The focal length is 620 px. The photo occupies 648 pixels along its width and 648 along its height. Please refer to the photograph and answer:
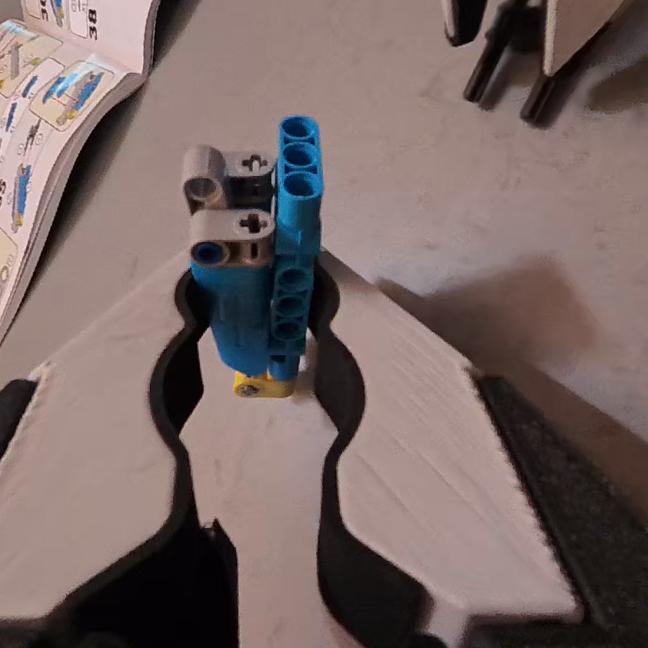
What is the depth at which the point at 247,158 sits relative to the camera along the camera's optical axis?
4.64 inches

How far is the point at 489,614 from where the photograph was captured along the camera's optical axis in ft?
0.21

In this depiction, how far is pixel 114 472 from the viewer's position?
0.08 m

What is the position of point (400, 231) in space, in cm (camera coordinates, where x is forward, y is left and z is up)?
(16.3, -1.9, 2.4)

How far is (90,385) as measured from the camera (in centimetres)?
8.9

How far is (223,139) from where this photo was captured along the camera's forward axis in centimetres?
20.8

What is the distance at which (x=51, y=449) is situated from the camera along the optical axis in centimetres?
7.9

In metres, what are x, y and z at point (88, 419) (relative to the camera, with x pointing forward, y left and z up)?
(0.084, 0.033, -0.013)

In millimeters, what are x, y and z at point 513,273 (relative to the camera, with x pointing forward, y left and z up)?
(145, -42, 12)

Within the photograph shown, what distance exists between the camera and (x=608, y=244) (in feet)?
0.45

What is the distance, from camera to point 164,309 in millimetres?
107

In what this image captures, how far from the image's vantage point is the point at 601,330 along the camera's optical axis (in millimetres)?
133
